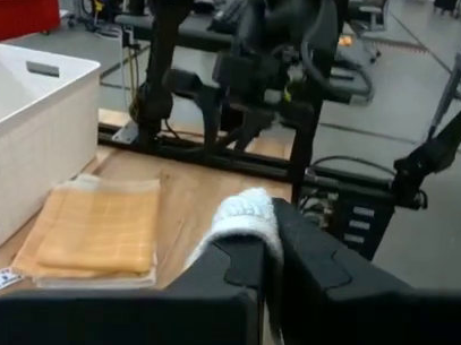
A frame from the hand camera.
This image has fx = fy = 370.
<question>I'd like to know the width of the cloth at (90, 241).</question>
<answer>about 195 millimeters</answer>
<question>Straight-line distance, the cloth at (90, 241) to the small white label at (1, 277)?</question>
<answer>about 133 millimeters</answer>
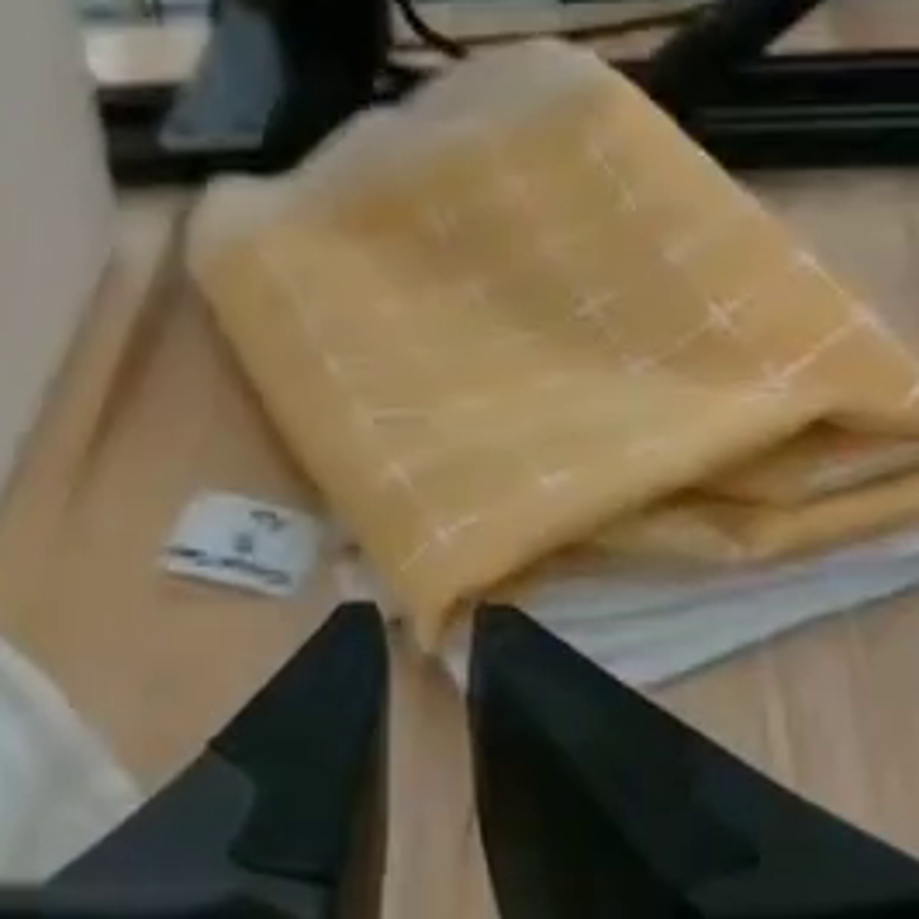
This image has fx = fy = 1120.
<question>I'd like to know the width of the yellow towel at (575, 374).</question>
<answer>about 190 millimeters</answer>
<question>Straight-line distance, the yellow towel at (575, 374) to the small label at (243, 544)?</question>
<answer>about 128 millimeters</answer>
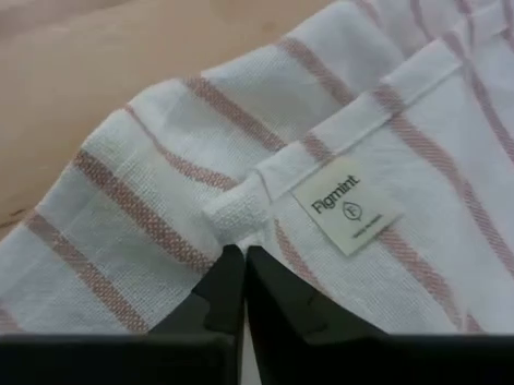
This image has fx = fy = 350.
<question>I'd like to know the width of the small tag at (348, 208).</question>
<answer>about 34 millimeters</answer>
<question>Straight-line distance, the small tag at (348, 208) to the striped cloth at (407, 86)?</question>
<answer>about 65 millimeters</answer>
